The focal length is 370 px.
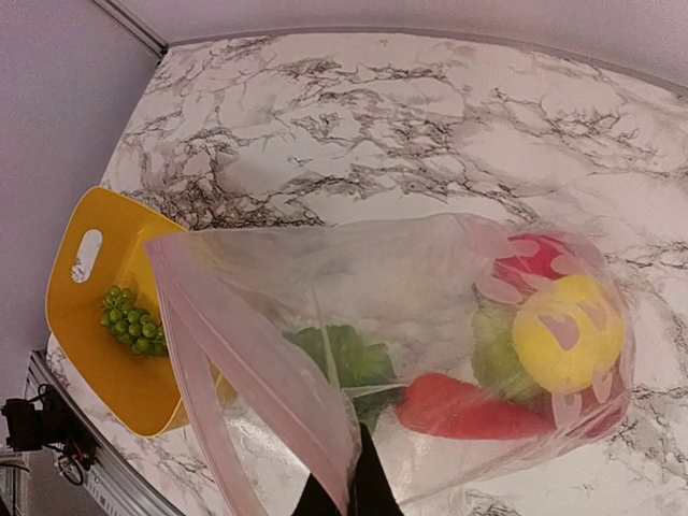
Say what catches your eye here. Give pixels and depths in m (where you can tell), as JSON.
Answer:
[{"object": "pinkish zipper", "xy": [253, 376]}, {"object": "yellow lemon", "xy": [567, 332]}, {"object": "orange-red carrot", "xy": [473, 409]}, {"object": "bag", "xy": [430, 324]}, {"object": "red fruit", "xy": [538, 259], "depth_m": 0.305}]

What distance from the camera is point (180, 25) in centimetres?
60.3

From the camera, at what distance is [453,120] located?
0.376 m

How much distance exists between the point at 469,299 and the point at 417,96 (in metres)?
0.240

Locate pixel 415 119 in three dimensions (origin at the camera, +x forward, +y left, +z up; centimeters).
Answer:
(39.3, -9.0, 15.2)

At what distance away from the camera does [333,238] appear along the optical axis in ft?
1.288

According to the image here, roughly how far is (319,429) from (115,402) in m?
0.360

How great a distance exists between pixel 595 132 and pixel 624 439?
1.012ft

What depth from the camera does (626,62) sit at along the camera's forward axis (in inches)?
12.28

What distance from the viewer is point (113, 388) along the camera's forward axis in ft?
1.154

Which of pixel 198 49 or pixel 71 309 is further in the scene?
pixel 198 49

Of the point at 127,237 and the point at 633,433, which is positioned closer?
the point at 633,433

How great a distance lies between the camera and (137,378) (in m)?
0.396

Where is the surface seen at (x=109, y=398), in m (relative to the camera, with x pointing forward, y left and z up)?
(0.330, 0.244, -0.155)

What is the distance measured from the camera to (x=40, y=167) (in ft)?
1.803

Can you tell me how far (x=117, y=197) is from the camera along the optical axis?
0.420 meters

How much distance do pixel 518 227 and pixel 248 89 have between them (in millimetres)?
416

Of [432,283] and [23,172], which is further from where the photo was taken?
[23,172]
